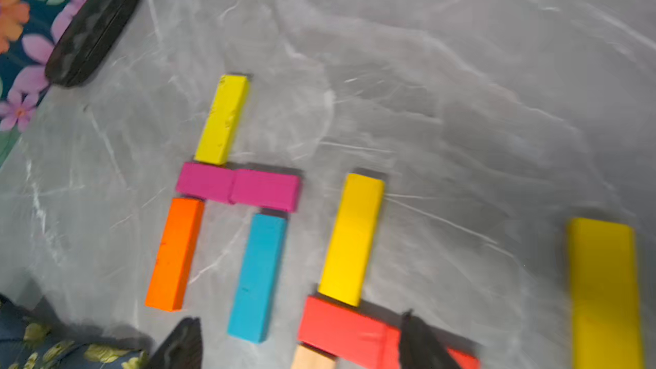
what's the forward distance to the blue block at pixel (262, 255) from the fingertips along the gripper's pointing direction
About 154 mm
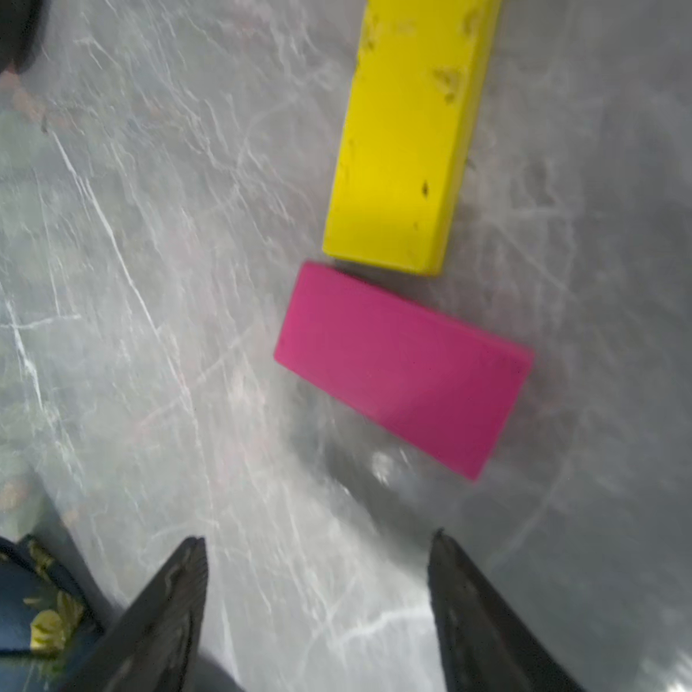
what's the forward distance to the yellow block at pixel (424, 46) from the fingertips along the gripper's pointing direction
About 42 mm
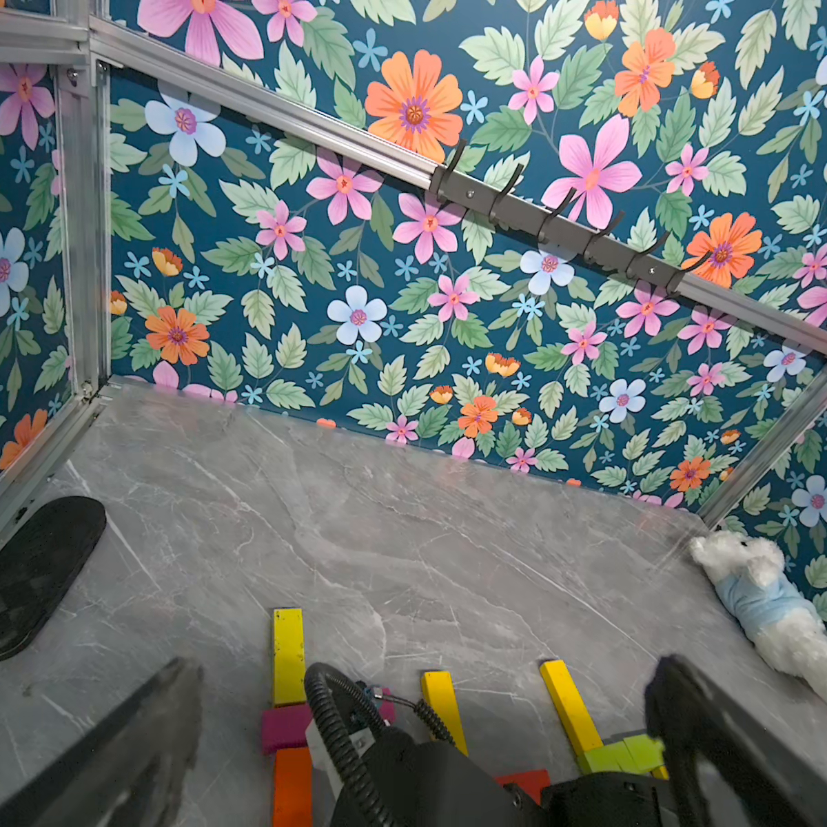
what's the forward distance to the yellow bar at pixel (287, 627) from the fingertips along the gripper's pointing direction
About 265 mm
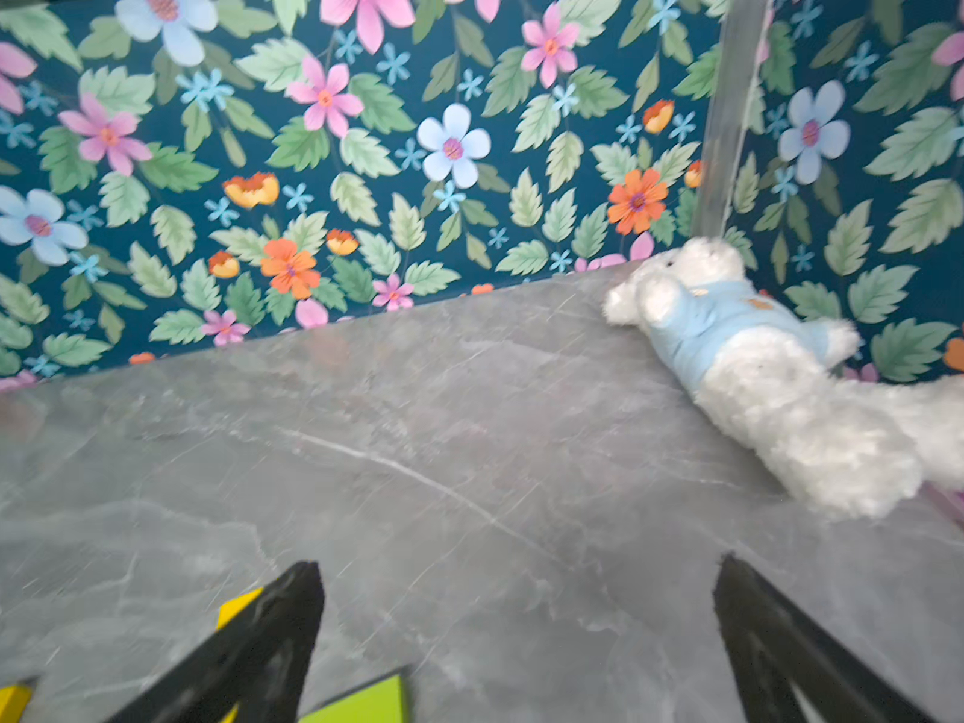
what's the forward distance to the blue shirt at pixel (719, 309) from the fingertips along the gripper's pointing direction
About 250 mm
